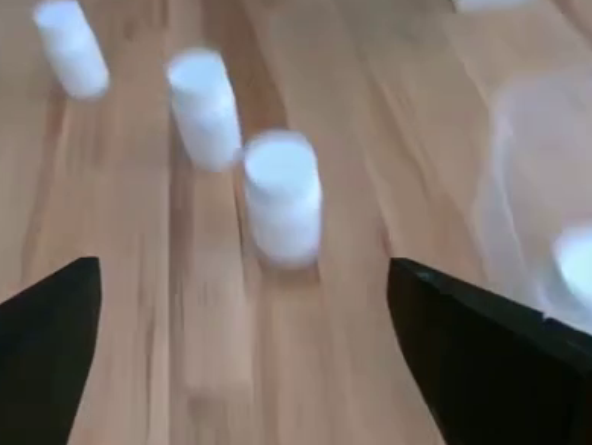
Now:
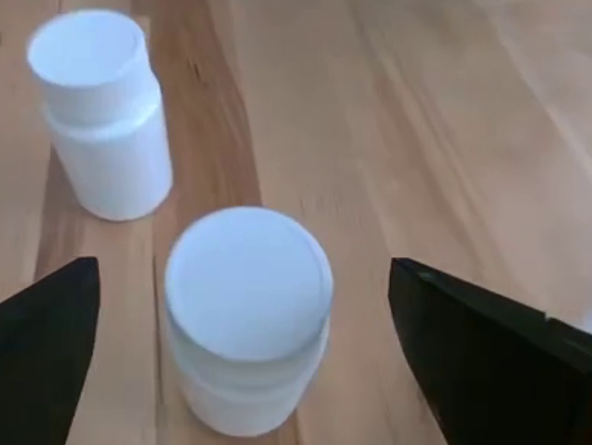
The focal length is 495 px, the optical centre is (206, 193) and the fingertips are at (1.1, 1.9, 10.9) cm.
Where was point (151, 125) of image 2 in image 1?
[229, 111]
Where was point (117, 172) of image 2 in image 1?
[212, 137]
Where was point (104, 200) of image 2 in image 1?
[203, 156]
